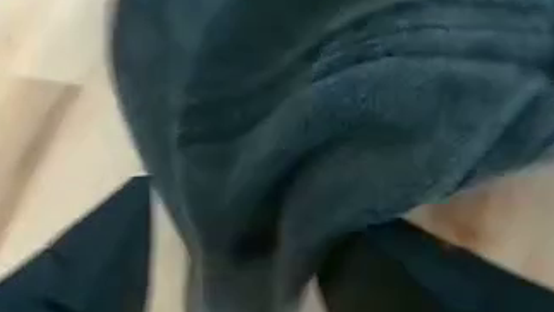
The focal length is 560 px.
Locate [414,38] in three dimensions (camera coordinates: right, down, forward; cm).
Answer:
(2.0, -1.8, 8.6)

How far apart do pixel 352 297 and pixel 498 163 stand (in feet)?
0.101

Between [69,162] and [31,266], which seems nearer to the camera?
[31,266]

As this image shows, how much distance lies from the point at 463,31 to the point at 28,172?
0.185 meters

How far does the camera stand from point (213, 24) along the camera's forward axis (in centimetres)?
8.6

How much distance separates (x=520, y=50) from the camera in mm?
89

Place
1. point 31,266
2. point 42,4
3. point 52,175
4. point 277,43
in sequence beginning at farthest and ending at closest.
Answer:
point 42,4
point 52,175
point 277,43
point 31,266

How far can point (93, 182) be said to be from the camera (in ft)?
0.689

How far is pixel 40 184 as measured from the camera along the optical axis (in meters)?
0.213

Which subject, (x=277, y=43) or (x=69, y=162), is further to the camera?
(x=69, y=162)

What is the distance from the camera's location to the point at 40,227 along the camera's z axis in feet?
0.669

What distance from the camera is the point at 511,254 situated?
17.9 centimetres

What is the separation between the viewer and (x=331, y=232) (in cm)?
9.0

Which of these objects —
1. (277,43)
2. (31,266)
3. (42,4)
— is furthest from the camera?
(42,4)

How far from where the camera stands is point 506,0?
8.8cm

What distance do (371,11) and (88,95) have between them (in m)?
0.175

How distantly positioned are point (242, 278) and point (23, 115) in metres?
0.171

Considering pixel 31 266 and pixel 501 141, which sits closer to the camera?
pixel 31 266

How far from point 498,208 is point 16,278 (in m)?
0.157

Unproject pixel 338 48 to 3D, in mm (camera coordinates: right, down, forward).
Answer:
(9, -16, 86)

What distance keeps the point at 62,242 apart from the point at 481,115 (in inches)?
2.50

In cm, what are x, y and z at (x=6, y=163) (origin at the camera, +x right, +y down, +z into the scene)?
(-11.4, 0.4, 22.1)

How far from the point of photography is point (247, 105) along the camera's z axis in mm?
89
